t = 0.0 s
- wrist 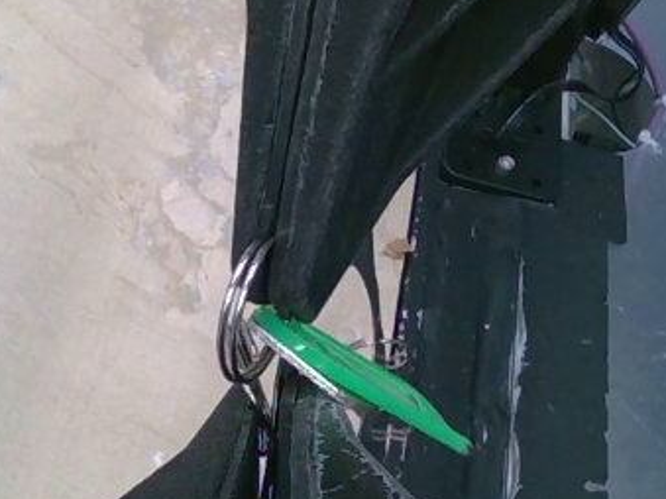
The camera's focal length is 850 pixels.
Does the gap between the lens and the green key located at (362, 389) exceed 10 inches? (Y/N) N
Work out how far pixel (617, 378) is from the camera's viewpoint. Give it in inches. 17.2 inches
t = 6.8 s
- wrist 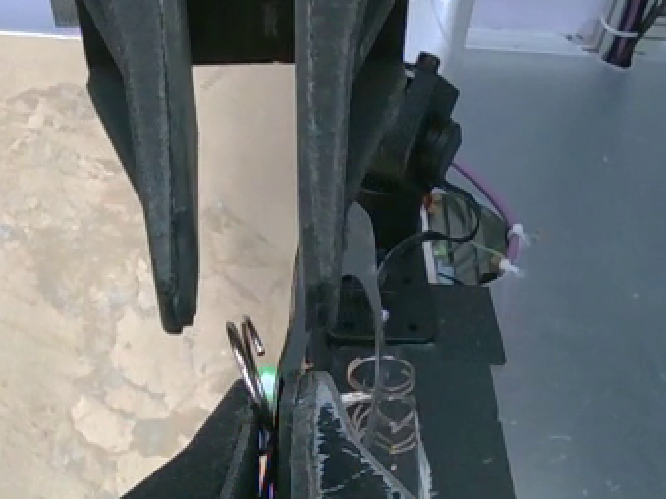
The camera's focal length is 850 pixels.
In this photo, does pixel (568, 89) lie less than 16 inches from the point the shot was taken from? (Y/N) N
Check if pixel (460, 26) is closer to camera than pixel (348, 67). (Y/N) N
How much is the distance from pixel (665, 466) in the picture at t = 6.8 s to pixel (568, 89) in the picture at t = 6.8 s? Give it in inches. 15.1 inches
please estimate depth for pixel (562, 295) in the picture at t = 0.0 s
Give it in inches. 18.0 inches
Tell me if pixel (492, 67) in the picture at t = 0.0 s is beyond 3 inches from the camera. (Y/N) Y
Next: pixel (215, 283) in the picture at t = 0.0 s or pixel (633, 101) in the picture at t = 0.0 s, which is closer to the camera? pixel (215, 283) in the picture at t = 0.0 s
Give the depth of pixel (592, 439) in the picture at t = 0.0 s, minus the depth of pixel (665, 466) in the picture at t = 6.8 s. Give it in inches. -2.7 inches
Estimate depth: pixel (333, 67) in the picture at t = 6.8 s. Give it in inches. 5.0 inches
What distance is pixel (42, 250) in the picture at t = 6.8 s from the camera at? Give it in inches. 22.1 inches
